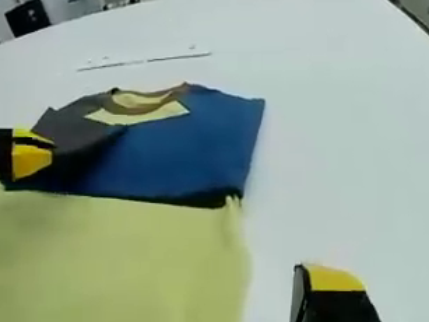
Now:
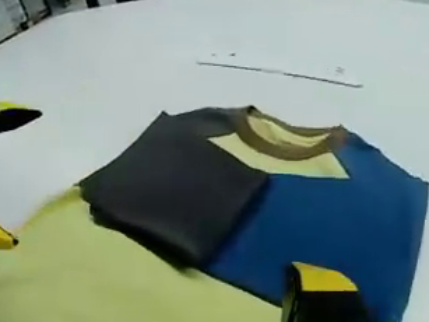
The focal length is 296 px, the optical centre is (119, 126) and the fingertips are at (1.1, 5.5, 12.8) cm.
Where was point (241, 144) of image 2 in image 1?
[107, 114]
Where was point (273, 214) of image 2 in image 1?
[131, 149]
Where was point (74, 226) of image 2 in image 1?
out of view
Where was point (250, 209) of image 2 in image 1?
[114, 149]
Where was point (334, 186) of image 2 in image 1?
[177, 121]
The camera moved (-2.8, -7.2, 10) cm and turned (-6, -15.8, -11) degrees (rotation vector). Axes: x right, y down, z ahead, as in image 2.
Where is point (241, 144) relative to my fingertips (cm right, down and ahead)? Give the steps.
Match in image 1: (107, 114)
Lens distortion: small
With the camera's turn undone = (107, 114) rotated by (6, 15.8, 11) degrees = (196, 88)
Shift in y = 88 - 144 = -56 px
Pixels from centre = 88 - 126 = -38 px
Depth = (focal length * move down - pixels from centre * move ahead) / shift = (296 * (-7.2) - (-38) * 10) / (-56) = (-2131.2 - (-380)) / (-56) = -1751.2 / (-56) = 31.3 cm
Right of the camera: about 13.6 cm
Down from the camera: about 2.0 cm
From the fingertips = (right, down, depth) - fingertips = (13.6, 2.0, 31.3) - (1.1, 5.5, 12.8) = (12.5, -3.5, 18.5) cm
Is that point where the fingertips would close? no
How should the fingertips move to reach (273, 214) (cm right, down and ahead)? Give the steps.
Match in image 1: (131, 149)
Lens distortion: too large to triangulate
Depth: about 21.7 cm
Right of the camera: about 12.9 cm
Down from the camera: about 7.4 cm
From the fingertips = (right, down, depth) - fingertips = (12.9, 7.4, 21.7) - (1.1, 5.5, 12.8) = (11.8, 1.9, 8.9) cm
Is that point where the fingertips would close? no
